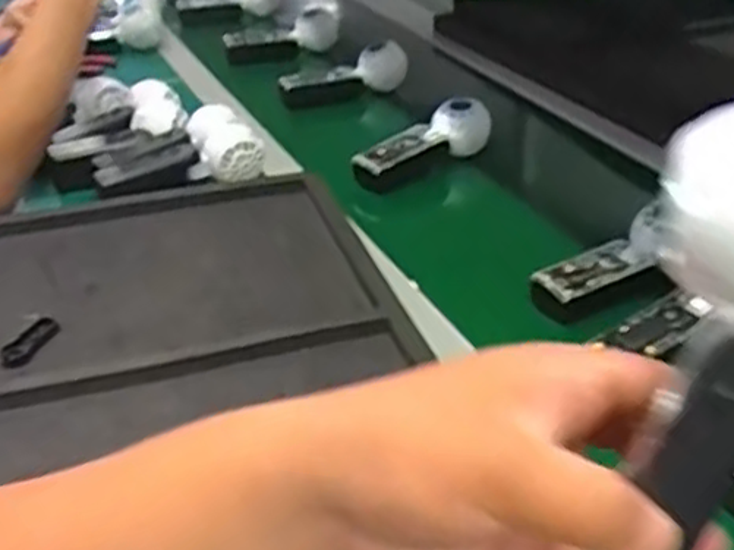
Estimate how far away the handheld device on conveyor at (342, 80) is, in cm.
114.4
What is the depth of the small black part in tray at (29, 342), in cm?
67.7
